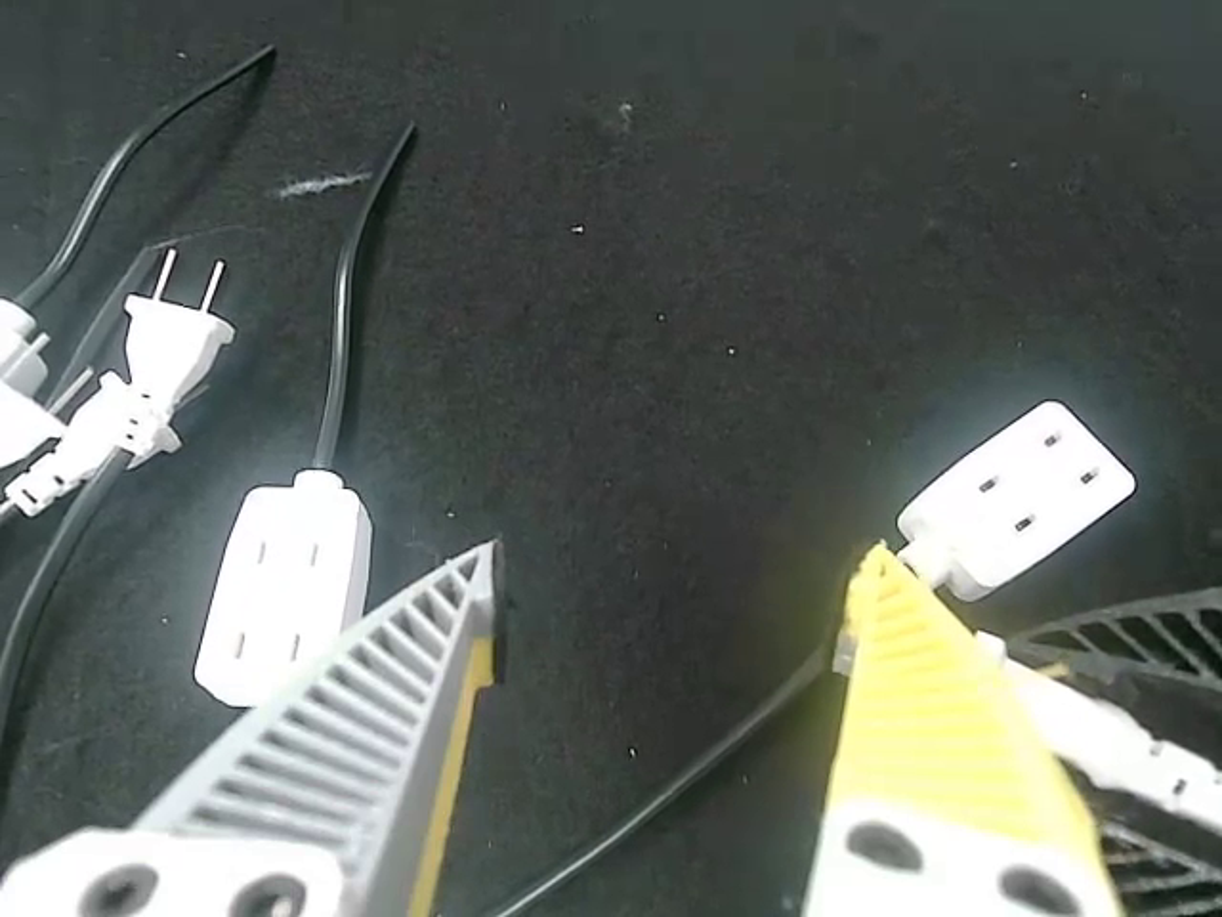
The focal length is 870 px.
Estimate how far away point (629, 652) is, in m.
0.21
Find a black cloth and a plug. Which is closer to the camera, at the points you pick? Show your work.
Black cloth: at (718, 266), depth ≈ 26.9 cm
Plug: at (1041, 482), depth ≈ 21.0 cm
Compare the depths: 21.0 < 26.9
Closer: plug
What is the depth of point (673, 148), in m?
0.29
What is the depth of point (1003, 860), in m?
0.07
